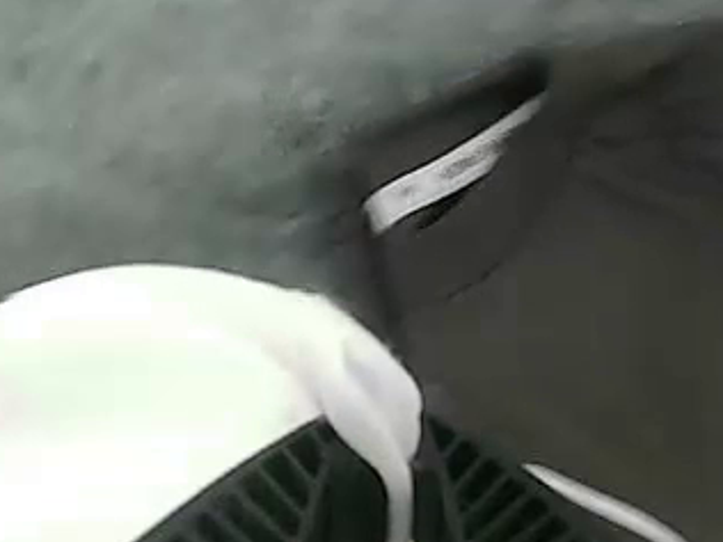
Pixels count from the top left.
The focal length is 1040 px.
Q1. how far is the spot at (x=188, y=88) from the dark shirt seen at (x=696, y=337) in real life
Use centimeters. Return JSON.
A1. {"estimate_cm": 15.3}

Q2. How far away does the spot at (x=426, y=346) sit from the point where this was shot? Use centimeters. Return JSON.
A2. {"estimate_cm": 27.1}

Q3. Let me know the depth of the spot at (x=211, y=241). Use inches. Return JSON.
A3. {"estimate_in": 11.3}

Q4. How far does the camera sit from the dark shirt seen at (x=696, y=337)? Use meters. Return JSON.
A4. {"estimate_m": 0.267}

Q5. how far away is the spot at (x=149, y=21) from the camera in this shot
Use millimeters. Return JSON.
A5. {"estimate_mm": 291}

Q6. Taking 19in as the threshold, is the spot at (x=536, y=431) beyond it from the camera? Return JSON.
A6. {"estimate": false}

